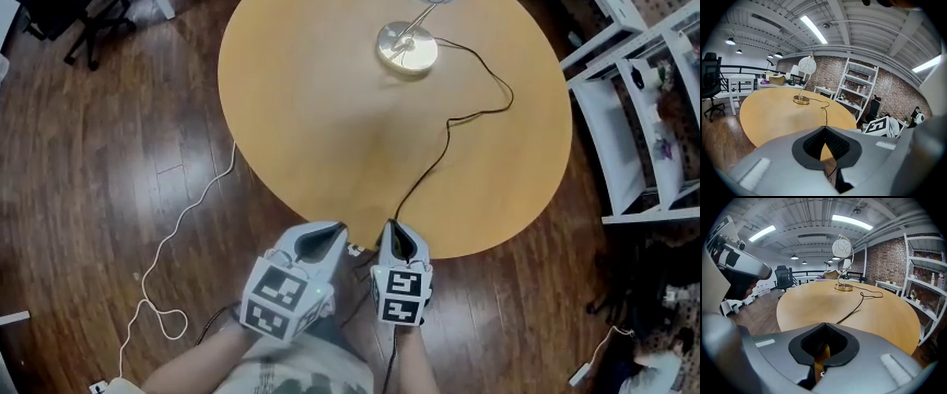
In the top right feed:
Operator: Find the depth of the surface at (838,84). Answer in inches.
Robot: 96.1 inches
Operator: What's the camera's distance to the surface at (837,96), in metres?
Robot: 2.419 metres
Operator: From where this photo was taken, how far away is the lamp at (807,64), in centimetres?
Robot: 33.5 centimetres
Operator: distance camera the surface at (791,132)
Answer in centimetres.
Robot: 18.7 centimetres
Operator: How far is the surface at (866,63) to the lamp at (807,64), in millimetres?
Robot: 2639 millimetres
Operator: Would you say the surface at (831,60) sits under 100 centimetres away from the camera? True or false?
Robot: false
